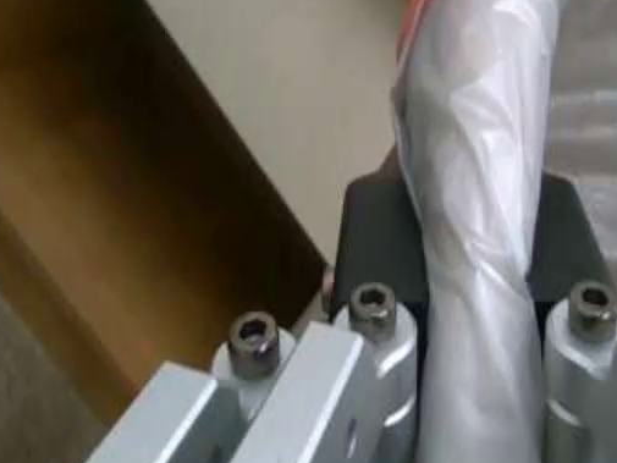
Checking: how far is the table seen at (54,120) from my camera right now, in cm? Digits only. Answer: 62
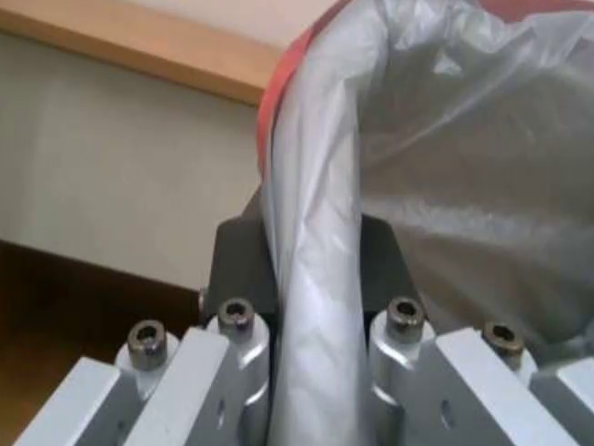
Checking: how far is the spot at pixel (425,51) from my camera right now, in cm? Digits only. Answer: 12
